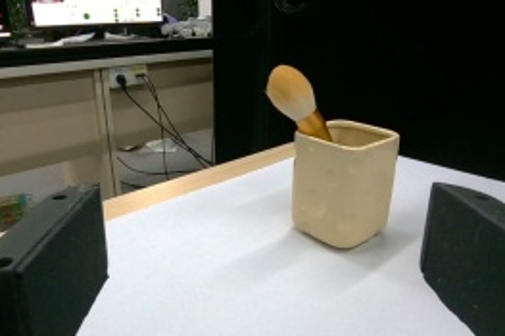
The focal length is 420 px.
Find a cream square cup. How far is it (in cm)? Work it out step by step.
Position in the image: (344, 181)
Opposite edges: (292, 182), (392, 186)
Span in pixels = √((392 - 292)² + (186 - 182)²) = 100 px
True span ≈ 9.8 cm
Depth = focal length × true span / span in pixels = 420 × 9.8 / 100 = 41.2 cm
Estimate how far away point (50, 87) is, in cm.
150.7
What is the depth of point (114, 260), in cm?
40.6
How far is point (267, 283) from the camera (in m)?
0.371
